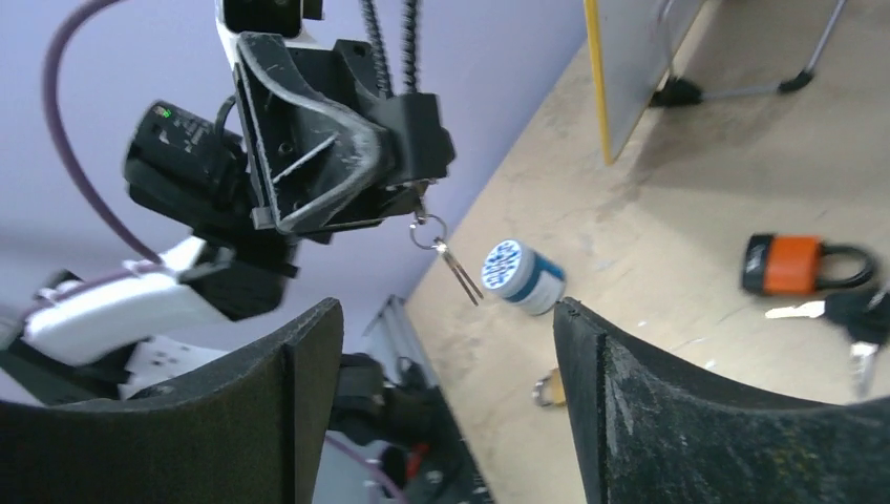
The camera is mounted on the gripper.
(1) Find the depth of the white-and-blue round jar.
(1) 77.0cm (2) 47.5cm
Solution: (2)
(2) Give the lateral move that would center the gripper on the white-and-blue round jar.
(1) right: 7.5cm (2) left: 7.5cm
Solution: (1)
